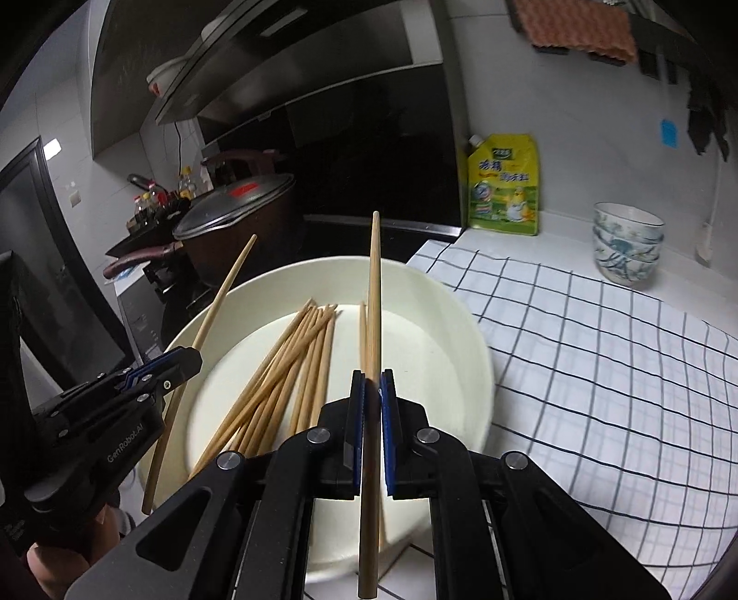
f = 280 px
If I'm looking through this camera, how far away is the spot at pixel column 288, row 387, in inches? Digits only. Answer: 9.4
For this photo, is the spot at pixel column 389, row 193 or the spot at pixel column 218, row 408 closer to the camera? Answer: spot at pixel column 218, row 408
What depth would a depth sensor at the camera report for the spot at pixel column 393, row 82, in inches? Digits only. Answer: 13.3
Using depth, how far is the spot at pixel column 393, row 82 from the spot at pixel column 218, row 408, in inches? Digits only. Answer: 19.9
Looking at this photo, is the spot at pixel column 520, row 123 or the spot at pixel column 276, row 351 farther from where the picture was taken? Answer: spot at pixel column 520, row 123
Need depth of the spot at pixel column 491, row 166 from the camera. (in inches) Digits only. Answer: 15.8
